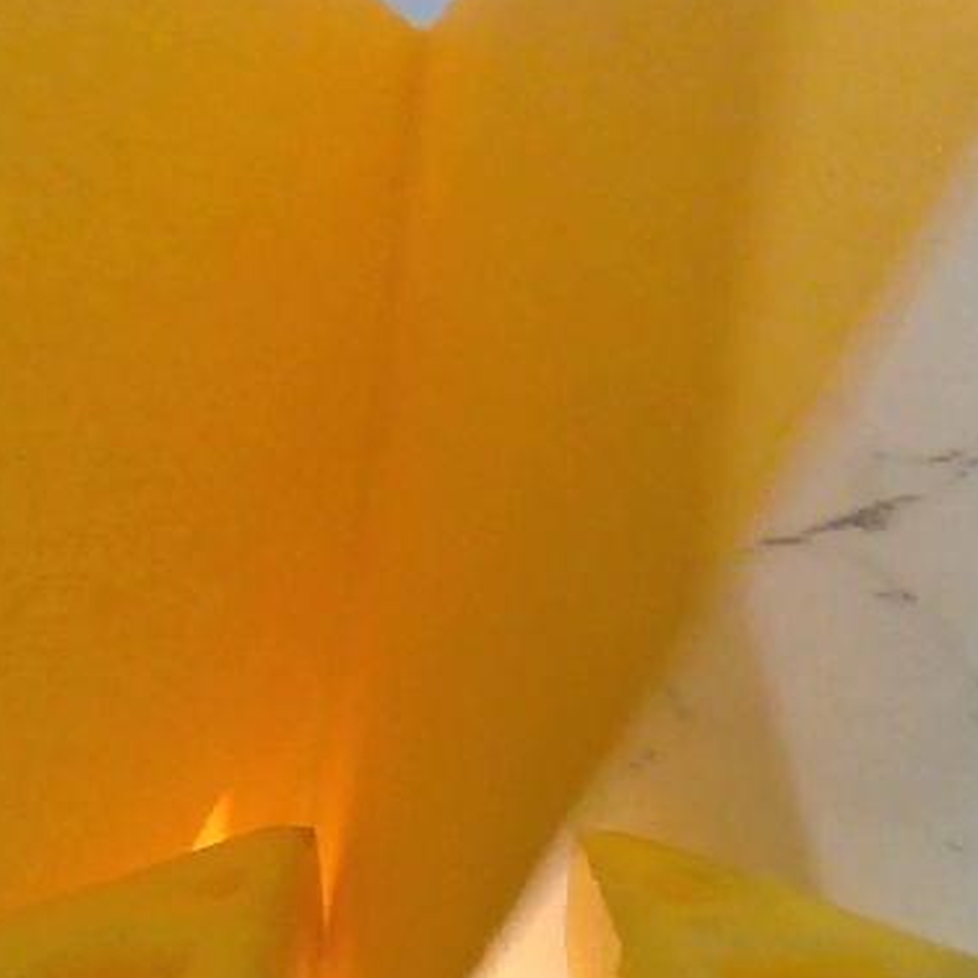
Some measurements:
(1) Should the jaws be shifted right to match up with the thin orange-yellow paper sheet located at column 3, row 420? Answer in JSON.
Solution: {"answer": false}
